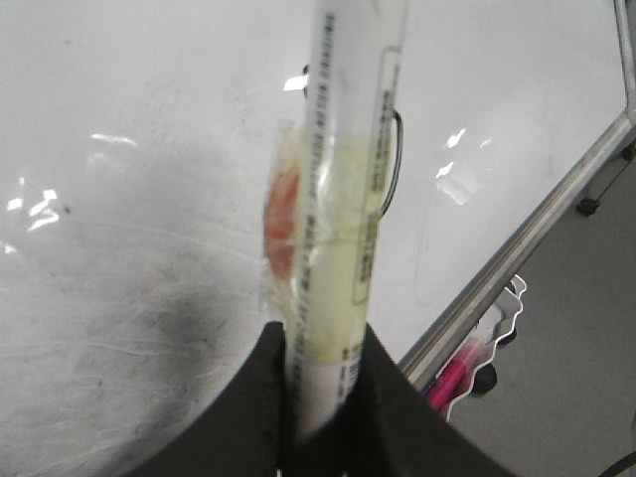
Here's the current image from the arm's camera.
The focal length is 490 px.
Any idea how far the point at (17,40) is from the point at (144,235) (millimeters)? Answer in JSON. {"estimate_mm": 57}
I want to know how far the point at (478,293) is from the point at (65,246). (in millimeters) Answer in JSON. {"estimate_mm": 208}
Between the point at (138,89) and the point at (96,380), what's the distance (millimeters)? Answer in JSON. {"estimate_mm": 81}
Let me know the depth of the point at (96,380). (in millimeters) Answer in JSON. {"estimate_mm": 134}
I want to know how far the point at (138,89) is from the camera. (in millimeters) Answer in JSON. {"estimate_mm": 138}
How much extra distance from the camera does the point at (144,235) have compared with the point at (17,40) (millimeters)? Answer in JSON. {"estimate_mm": 24}
